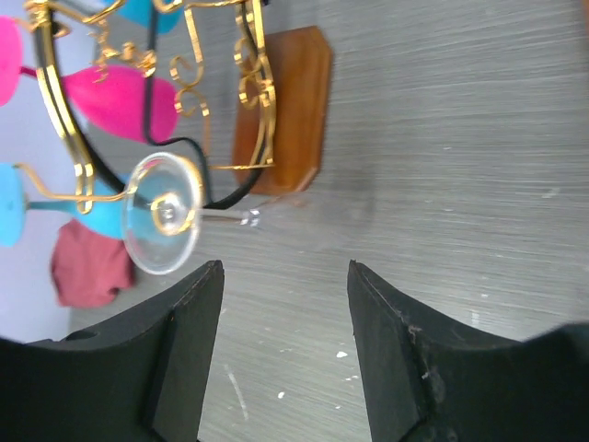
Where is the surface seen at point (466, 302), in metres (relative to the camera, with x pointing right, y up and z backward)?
(0.177, -0.078, -0.361)

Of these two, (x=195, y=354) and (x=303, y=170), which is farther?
(x=303, y=170)

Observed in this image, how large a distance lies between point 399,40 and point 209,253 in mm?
374

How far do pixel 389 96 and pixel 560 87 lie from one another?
15.7 cm

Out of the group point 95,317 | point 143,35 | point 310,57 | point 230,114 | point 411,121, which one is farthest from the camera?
point 95,317

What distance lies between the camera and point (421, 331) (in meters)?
0.077

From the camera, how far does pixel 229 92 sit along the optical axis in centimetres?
52.8

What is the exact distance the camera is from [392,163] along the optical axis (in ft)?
1.322

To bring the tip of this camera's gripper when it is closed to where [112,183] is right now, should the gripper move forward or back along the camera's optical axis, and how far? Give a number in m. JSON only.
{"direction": "forward", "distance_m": 0.137}

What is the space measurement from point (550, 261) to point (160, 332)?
36.3 cm

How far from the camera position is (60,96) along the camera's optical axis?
0.249 metres

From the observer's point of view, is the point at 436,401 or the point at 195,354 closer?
the point at 436,401

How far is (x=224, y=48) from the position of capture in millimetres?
537

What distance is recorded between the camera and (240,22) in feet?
1.360

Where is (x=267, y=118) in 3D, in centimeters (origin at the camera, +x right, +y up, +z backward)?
(-2.8, 13.4, -45.4)

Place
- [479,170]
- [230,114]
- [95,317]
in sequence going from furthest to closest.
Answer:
1. [95,317]
2. [230,114]
3. [479,170]

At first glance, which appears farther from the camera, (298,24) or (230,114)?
(230,114)

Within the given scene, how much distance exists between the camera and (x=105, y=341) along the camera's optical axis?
2.62 inches

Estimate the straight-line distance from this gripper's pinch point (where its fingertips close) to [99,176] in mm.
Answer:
204

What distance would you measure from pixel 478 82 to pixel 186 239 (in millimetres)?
331

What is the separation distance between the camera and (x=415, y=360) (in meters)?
0.071

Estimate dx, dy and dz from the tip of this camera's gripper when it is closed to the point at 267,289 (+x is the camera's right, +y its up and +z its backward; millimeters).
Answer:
(-27, -68, -334)

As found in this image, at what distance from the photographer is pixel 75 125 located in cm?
26.1

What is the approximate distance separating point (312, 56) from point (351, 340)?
0.346 metres

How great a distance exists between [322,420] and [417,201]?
284 millimetres

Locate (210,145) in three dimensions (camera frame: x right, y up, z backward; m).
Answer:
(-0.119, 0.121, -0.545)

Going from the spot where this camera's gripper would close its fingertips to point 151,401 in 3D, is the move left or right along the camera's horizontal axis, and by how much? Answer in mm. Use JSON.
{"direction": "left", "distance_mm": 26}
